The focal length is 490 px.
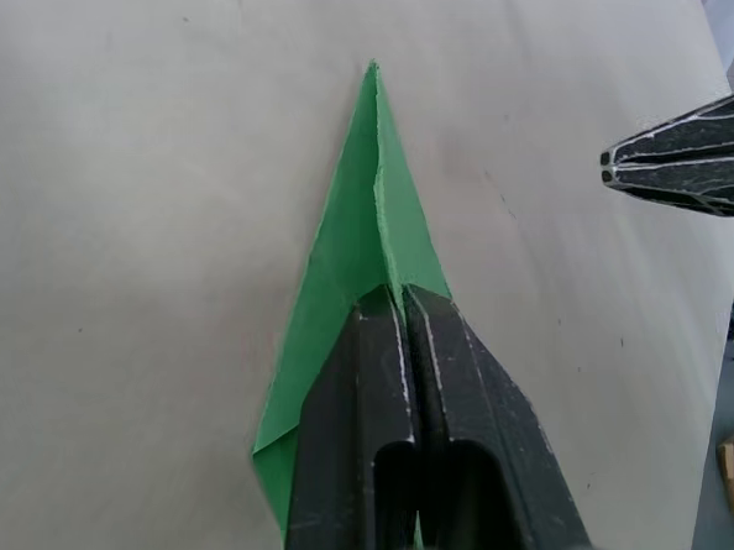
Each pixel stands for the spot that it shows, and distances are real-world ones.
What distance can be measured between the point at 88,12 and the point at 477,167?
12.4cm

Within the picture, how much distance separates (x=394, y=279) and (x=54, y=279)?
6.7cm

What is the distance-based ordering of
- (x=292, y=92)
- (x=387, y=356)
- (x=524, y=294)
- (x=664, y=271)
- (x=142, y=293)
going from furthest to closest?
(x=664, y=271) > (x=524, y=294) > (x=292, y=92) > (x=142, y=293) > (x=387, y=356)

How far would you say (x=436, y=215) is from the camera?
15.1 cm

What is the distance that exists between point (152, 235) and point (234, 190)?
0.022m

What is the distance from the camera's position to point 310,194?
121 millimetres

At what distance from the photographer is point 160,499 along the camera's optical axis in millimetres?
87

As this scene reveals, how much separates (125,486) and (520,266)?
143 millimetres

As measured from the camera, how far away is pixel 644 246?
268mm

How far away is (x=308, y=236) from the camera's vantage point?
4.63 inches

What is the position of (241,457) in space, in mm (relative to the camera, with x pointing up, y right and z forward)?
(-36, -25, 97)

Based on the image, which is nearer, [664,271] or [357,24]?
[357,24]

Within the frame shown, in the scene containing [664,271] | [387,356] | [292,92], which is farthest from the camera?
[664,271]

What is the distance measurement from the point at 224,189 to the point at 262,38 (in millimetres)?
46

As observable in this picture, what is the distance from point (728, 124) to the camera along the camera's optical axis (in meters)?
0.126

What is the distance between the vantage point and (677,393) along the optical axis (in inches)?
10.06

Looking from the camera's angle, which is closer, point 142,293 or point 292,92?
point 142,293

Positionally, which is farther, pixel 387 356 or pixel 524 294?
pixel 524 294

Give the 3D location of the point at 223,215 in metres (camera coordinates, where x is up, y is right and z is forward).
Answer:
(0.013, -0.031, 0.106)

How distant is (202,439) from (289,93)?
0.086 metres

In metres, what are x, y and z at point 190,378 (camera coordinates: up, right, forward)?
(-0.020, -0.034, 0.094)

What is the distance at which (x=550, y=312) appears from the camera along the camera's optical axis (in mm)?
186

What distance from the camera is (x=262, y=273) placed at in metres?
0.108
